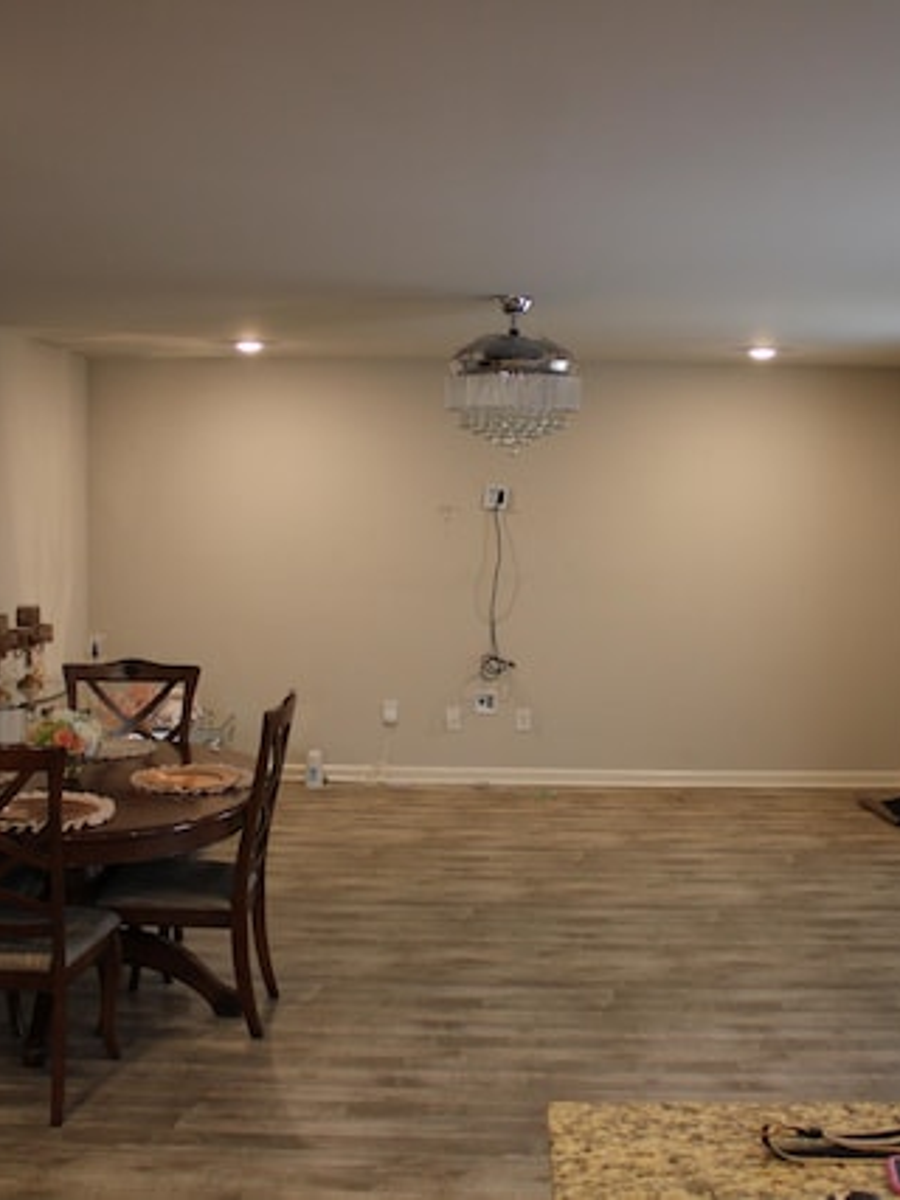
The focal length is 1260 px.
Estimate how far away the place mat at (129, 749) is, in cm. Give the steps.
Endpoints: (95, 750), (159, 745)
True size ≈ 23.7 cm
Size in the image = √((159 − 95)² + (750 − 745)²) = 64 px
Distance = focal length × true size ÷ size in the image = 1260 × 23.7 ÷ 64 = 466.6 cm
